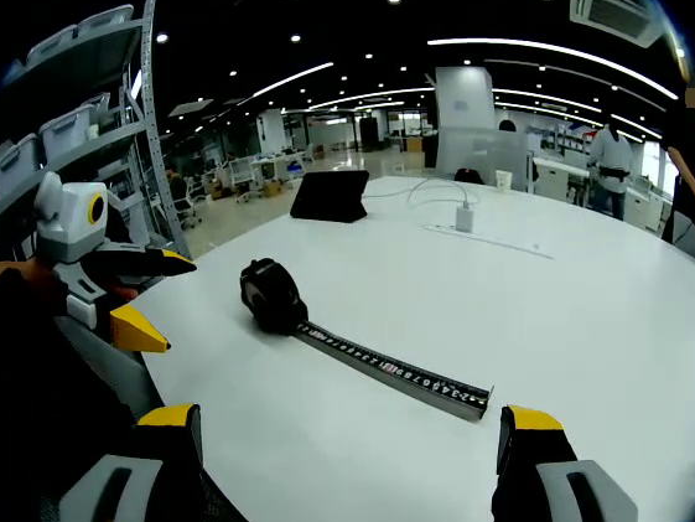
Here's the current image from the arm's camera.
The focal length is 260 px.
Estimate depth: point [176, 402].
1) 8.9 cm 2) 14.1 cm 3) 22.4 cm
3)
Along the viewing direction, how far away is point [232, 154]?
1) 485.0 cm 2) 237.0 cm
1)
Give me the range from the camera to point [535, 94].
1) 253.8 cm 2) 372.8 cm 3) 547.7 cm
2)
